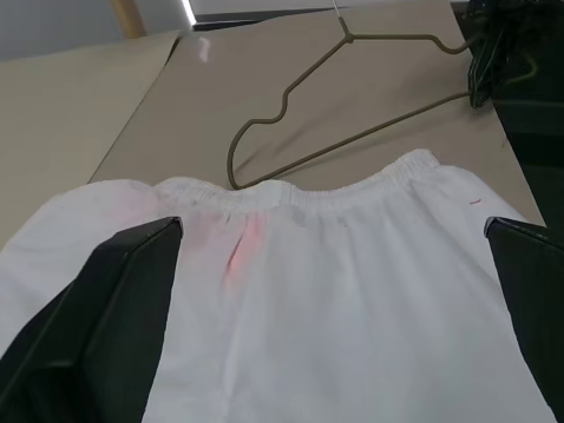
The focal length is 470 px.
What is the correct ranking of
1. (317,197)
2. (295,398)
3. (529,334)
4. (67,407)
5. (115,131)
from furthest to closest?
(115,131)
(317,197)
(295,398)
(529,334)
(67,407)

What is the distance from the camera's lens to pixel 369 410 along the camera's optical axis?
24.3 cm

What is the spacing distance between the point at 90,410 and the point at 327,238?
0.275 metres

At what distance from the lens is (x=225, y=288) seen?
1.040 feet

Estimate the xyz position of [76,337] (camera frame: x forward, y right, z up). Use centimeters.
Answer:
(6.2, -2.7, -1.7)

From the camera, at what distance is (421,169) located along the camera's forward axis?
34.8 centimetres

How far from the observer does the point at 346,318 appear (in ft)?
0.932

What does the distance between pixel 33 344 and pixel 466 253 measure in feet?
0.950

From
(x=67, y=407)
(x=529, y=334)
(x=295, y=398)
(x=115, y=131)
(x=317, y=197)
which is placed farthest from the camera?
(x=115, y=131)

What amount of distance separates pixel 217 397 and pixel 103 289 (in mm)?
218

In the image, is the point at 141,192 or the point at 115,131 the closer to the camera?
the point at 141,192

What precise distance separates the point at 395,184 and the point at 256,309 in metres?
0.144

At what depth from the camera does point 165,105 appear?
22.39 inches

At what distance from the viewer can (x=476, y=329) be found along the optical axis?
0.874ft

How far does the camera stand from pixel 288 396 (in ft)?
0.844

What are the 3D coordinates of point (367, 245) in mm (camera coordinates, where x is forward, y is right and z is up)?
(324, 59, -24)

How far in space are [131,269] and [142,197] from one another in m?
0.310

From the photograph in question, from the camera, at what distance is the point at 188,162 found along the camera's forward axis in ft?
1.519

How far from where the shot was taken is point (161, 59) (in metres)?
0.690

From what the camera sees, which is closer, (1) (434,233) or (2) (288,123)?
(1) (434,233)

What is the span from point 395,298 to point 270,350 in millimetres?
84

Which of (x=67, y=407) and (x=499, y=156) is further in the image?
(x=499, y=156)

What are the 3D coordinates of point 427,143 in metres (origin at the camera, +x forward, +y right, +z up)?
(0.410, 0.129, 0.061)
